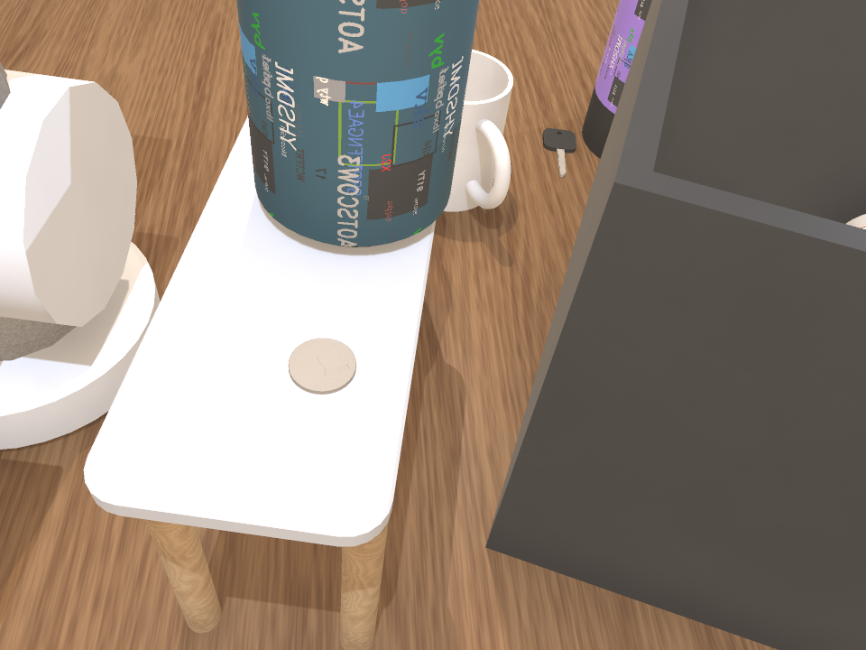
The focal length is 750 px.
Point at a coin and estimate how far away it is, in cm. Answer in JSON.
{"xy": [322, 366], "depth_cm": 22.9}
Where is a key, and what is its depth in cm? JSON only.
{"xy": [559, 144], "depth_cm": 57.8}
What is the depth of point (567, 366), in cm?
25.1
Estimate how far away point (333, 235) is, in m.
0.26
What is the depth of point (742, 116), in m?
0.47
